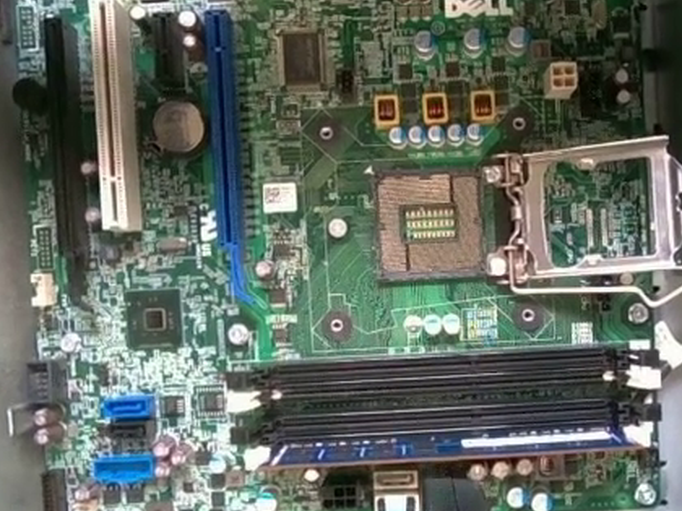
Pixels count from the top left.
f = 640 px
- Depth of the green motherboard seen at (375, 119) from the viewer, in millimetres? Format: JSON
- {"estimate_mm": 249}
- how far away is the open CPU socket seen at (593, 216) from the camera in this shot
[millimetres] Format: JSON
- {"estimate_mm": 245}
- How far is the ram seen at (439, 446) from me, looking through this camera, in millimetres? Format: JSON
- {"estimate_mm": 229}
